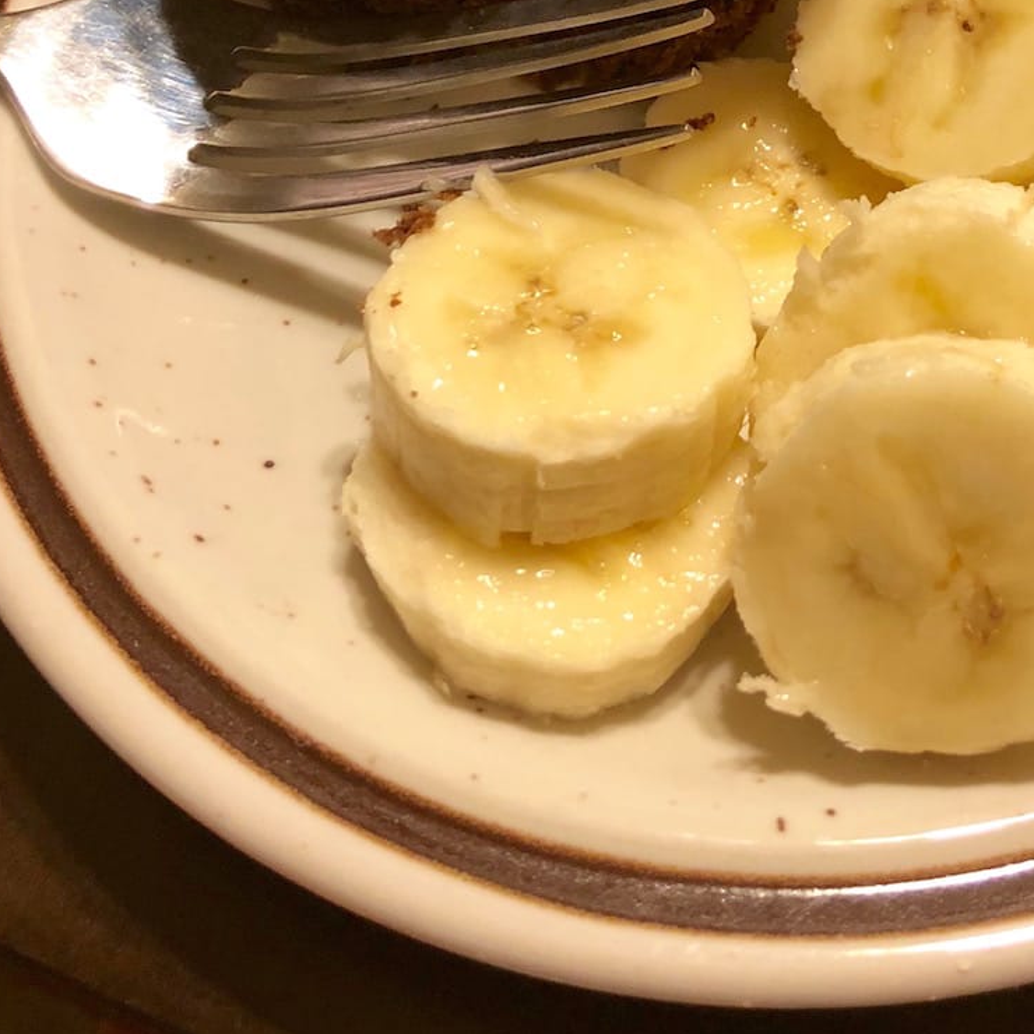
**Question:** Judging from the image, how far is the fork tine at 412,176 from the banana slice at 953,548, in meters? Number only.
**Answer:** 0.065

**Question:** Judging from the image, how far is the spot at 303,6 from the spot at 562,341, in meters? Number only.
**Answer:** 0.055

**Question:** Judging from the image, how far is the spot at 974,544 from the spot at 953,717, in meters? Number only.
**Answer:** 0.014

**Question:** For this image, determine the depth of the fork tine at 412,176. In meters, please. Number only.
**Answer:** 0.216

